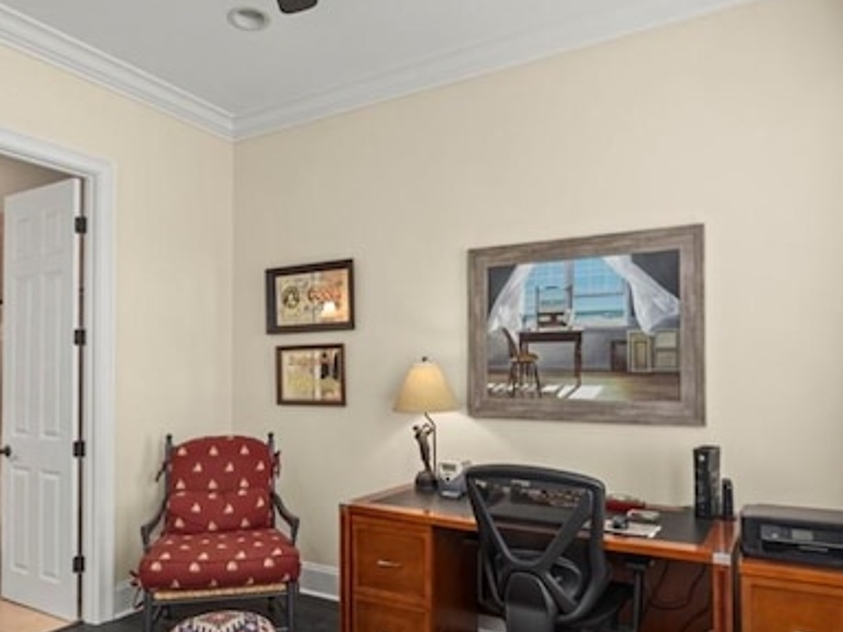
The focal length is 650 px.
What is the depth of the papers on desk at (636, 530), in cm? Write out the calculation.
Endpoints: (605, 524), (660, 531)
True size ≈ 20.0 cm
Size in pixels = √((660 − 605)² + (531 − 524)²) = 55 px
Depth = focal length × true size ÷ size in pixels = 650 × 20.0 ÷ 55 = 236.4 cm
